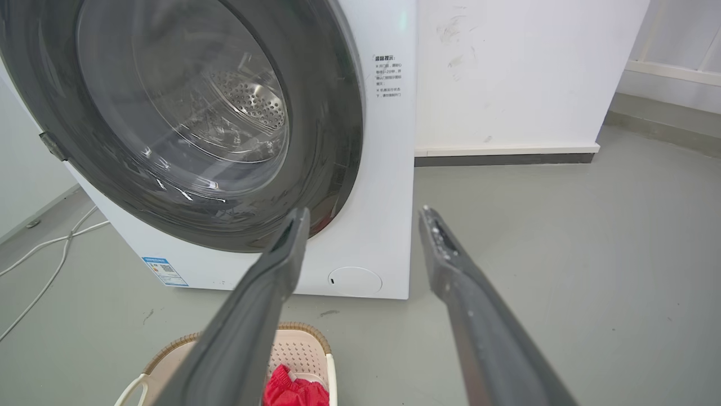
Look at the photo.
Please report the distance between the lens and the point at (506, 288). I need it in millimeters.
The camera is 646 millimeters from the point at (506, 288).
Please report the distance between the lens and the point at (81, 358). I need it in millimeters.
The camera is 608 millimeters from the point at (81, 358).
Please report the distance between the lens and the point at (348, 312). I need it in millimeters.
The camera is 642 millimeters from the point at (348, 312).
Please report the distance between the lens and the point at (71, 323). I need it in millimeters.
The camera is 687 millimeters from the point at (71, 323).
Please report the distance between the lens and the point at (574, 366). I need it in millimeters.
The camera is 498 millimeters from the point at (574, 366).
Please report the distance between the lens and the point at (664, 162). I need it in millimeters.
The camera is 946 millimeters from the point at (664, 162).
